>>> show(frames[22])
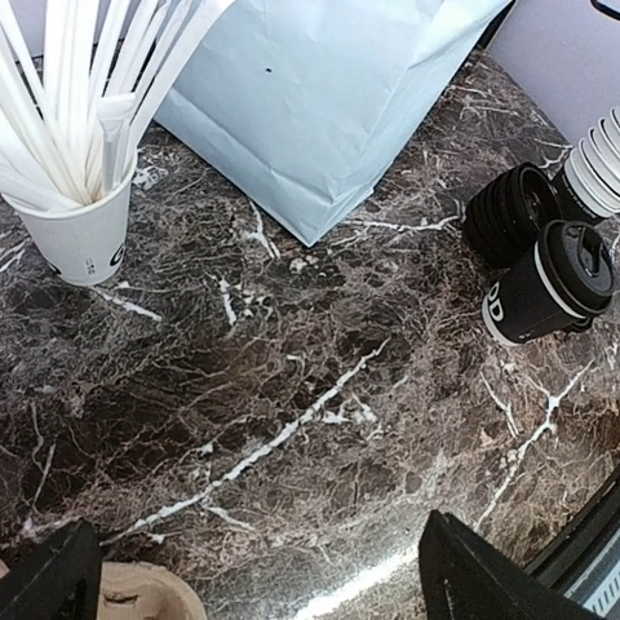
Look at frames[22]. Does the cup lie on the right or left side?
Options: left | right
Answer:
right
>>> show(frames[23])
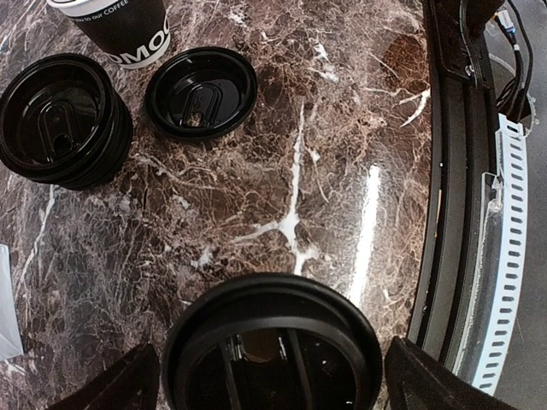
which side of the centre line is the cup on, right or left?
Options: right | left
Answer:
left
